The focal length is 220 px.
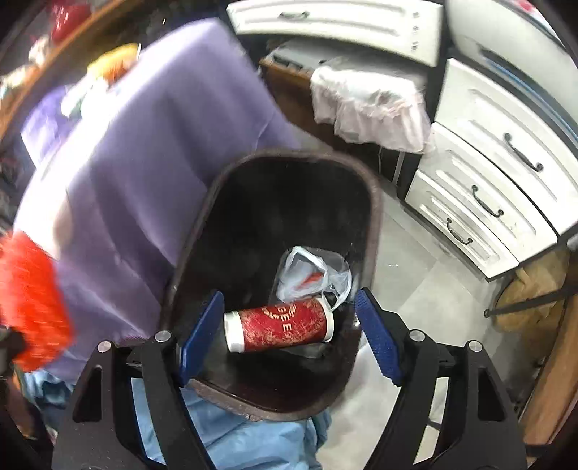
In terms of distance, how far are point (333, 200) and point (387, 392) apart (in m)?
0.644

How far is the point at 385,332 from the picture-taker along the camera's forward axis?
0.253 ft

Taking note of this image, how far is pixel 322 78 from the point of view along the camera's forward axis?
524 millimetres

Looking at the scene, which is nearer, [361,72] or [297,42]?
[361,72]

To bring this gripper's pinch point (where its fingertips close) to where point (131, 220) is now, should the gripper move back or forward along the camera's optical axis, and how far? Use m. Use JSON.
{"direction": "forward", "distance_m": 0.039}

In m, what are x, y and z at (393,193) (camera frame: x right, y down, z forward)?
(0.409, -0.158, 0.792)

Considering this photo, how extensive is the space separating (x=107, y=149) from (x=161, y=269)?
0.485ft

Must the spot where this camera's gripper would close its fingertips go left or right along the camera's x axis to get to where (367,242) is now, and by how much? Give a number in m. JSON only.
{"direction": "right", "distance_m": 0.074}

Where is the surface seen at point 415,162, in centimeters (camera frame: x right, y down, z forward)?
(35.8, -20.2, 53.7)

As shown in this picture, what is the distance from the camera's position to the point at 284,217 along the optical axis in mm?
411

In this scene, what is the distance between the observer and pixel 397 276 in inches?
26.37

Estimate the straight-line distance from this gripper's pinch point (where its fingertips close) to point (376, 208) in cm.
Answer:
13.7

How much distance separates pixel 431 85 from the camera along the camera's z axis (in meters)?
0.325

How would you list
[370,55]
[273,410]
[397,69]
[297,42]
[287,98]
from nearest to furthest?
[273,410]
[397,69]
[370,55]
[297,42]
[287,98]

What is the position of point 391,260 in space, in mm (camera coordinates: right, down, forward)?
(348, 89, 698)

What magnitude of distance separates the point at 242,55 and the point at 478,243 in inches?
28.98

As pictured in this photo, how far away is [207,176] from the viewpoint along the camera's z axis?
0.269 meters

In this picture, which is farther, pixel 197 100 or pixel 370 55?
pixel 370 55

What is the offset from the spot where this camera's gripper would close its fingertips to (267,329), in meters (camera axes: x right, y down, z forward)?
(-0.033, 0.099, 0.164)

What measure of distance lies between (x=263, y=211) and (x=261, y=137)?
12.6 centimetres

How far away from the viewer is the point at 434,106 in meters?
0.360

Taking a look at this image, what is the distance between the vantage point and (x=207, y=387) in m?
0.171

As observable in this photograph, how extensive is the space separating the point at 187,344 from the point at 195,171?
8.62 inches

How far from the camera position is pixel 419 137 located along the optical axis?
428mm

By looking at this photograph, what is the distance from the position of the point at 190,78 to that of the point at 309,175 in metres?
0.196

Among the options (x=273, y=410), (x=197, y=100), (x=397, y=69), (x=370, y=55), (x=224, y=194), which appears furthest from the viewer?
(x=370, y=55)
